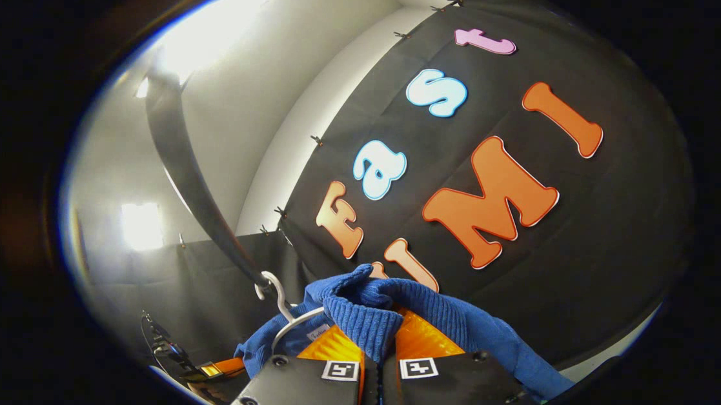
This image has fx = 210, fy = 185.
Pixel (463, 232) appears at a camera distance of 60.6 centimetres.
From the viewpoint of this photo, pixel (473, 91) is 56.1 centimetres away.
Taking depth into account, pixel (509, 87) and pixel (411, 246) are 76.4 centimetres apart.
The estimated depth of pixel (467, 146) from the camera is 59.5 centimetres.
The depth of pixel (266, 210) is 124.6 centimetres.
Judging by eye, pixel (509, 87) is 46.9 centimetres from the camera.
Going straight from pixel (266, 210) to pixel (463, 232) covers 114.4 centimetres.
Comparing pixel (537, 265) and pixel (411, 246), the smaller distance from the camera belongs to pixel (537, 265).
